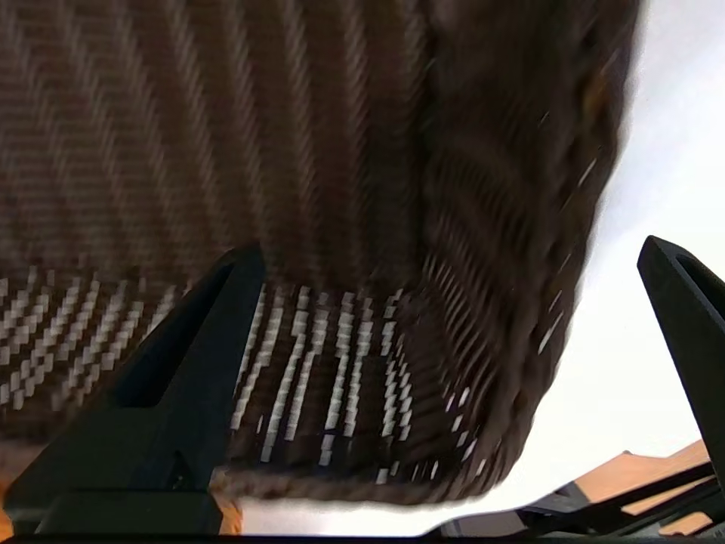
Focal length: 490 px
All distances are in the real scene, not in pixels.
For the log: distance between the spot at [677, 262] and the spot at [133, 421]?
Answer: ~0.112 m
Give an estimate of the distance between the spot at [630, 369] and the spot at [686, 34].
Answer: ~0.191 m
Can you tell how much farther the camera is from the spot at [677, 262] than from the spot at [133, 421]?
Answer: ~0.028 m
